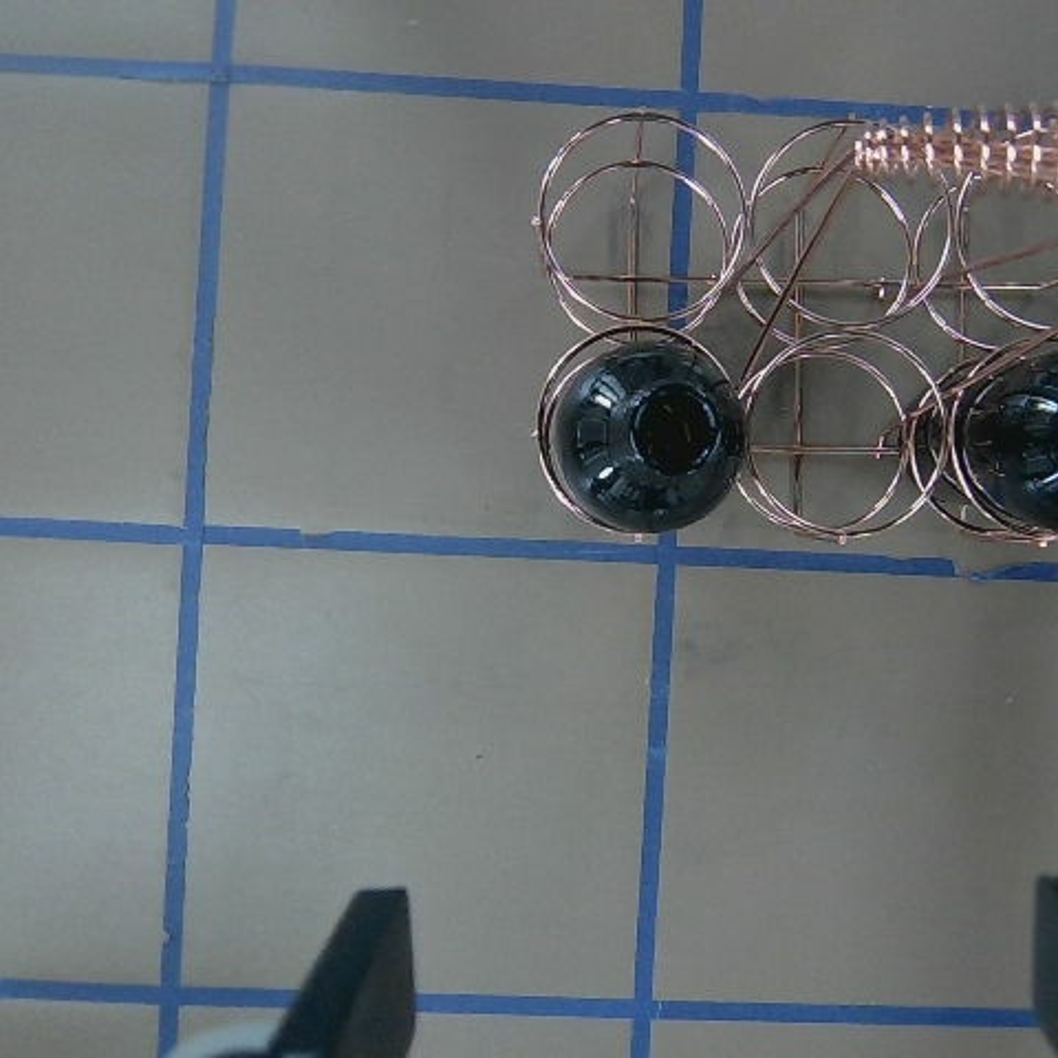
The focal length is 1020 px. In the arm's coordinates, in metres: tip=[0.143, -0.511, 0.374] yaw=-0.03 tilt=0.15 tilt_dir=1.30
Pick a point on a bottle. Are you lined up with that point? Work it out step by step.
Bottle: pixel (646, 424)
Where the gripper would land: (641, 678)
Gap right in the picture ≈ -0.006 m
Gap up in the picture ≈ 0.094 m
Picture right, in the arm's axes = (cos(yaw), sin(yaw)) = (cos(-0.03), sin(-0.03)) = (1.000, -0.030)
Picture up, in the arm's axes = (-sin(yaw), cos(yaw)) = (0.030, 1.000)
Move = gap right · picture right + gap up · picture up = -0.006 · (1.000, -0.030) + 0.094 · (0.030, 1.000) = (-0.003, 0.094) m
New position = tip + move = (0.143, -0.511) + (-0.003, 0.094) = (0.140, -0.417) m
Distance to move = √((-0.003)² + 0.094²) = 0.094 m
Lined up (within 0.02 m)? 0.094 ≥ 0.02, so no
